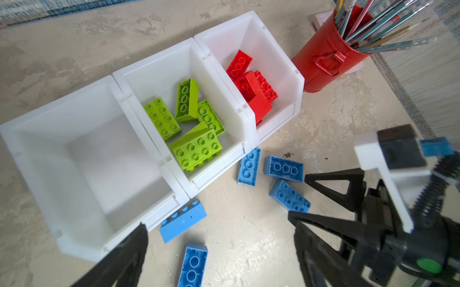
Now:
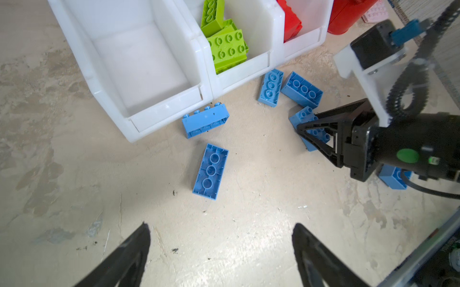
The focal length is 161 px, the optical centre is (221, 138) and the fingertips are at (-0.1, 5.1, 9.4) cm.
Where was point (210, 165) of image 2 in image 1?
[191, 270]
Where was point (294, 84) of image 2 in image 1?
[275, 167]
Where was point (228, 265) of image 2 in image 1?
out of view
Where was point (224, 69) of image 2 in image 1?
[200, 166]
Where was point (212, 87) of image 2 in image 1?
[187, 192]
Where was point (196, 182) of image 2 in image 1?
out of view
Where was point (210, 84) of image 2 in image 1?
[185, 190]
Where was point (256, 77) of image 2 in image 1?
[233, 165]
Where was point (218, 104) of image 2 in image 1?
[195, 204]
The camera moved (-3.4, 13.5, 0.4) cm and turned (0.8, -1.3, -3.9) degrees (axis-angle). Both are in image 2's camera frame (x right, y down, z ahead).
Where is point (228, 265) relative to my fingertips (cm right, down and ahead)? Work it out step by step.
Same point in image 1: out of view, so can't triangulate
Estimated depth ≈ 21.1 cm
Right of the camera ≈ 1.0 cm
Down from the camera ≈ 15.6 cm
Offset = (right, down, depth) - fingertips = (1.0, 15.6, 21.1) - (-0.1, 5.1, 9.4) = (1.1, 10.5, 11.7) cm
Would closing now pinch that exact spot? no
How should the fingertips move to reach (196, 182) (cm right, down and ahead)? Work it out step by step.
Same point in image 1: out of view, so can't triangulate
Estimated depth ≈ 20.9 cm
Right of the camera ≈ -3.2 cm
Down from the camera ≈ 5.4 cm
Offset = (right, down, depth) - fingertips = (-3.2, 5.4, 20.9) - (-0.1, 5.1, 9.4) = (-3.1, 0.3, 11.5) cm
Would closing now pinch that exact spot? no
